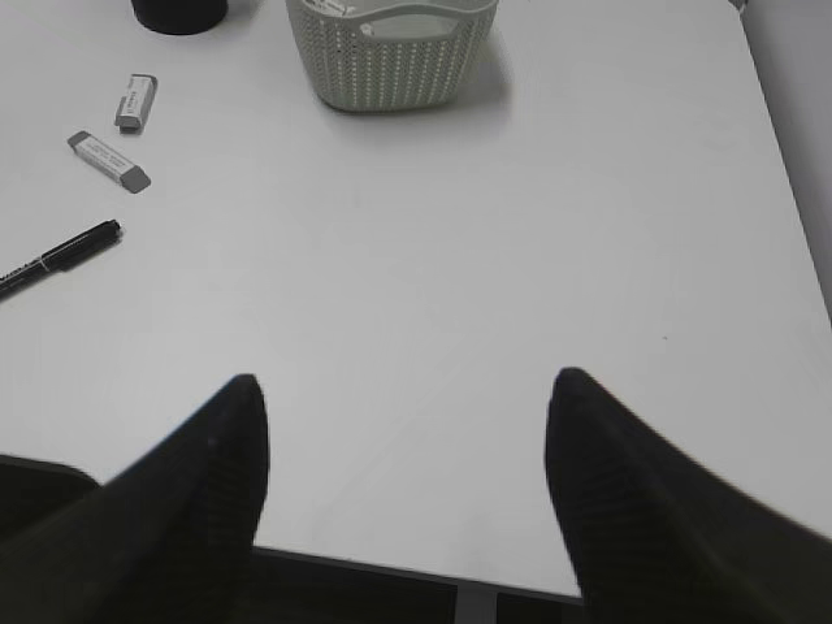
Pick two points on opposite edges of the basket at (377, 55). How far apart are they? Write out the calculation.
Physical span: about 12.9 cm
Edge pixels: (300, 55), (477, 55)
Span in the image = 477 - 300 = 177 px
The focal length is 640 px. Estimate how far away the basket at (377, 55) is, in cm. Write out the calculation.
Distance from the camera = focal length * physical span / span in the image = 640 * 12.9 / 177 = 46.6 cm
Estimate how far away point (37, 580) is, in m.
0.061
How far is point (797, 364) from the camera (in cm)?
39.9
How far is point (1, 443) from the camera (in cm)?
33.0
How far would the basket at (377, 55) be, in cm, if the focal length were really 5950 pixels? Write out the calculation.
Distance from the camera = focal length * physical span / span in the image = 5950 * 12.9 / 177 = 433.6 cm
